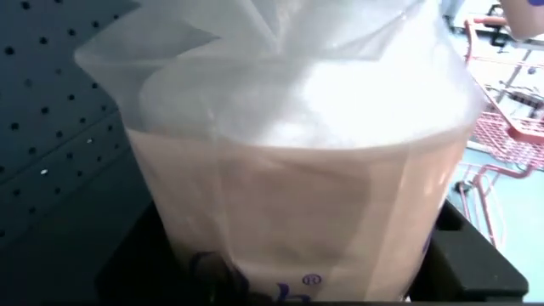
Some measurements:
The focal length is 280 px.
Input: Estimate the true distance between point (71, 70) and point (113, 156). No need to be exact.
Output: ~11 cm
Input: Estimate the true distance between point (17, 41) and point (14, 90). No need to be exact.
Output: ~4 cm
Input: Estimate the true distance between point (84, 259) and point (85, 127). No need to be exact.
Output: ~14 cm
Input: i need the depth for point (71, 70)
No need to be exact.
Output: ~28 cm
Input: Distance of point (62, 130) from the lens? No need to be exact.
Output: ~27 cm
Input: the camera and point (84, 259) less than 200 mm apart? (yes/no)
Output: No
